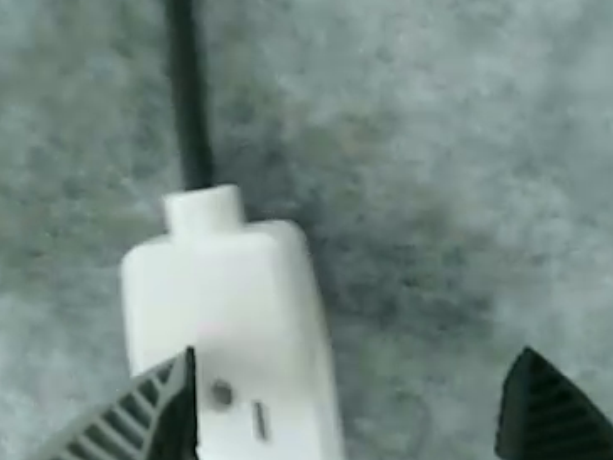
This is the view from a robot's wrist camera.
In this picture, how far from the camera is the white plastic outlet socket at (x=238, y=376)?
13.9cm
For pixel (x=369, y=393) and pixel (x=133, y=423), which is farther from the camera?
pixel (x=369, y=393)
Depth of pixel (x=251, y=248) from the viewer?
13.5cm
Based on this photo, what's the distance between the white plastic outlet socket at (x=238, y=376) and pixel (x=133, y=423)?
3.8cm
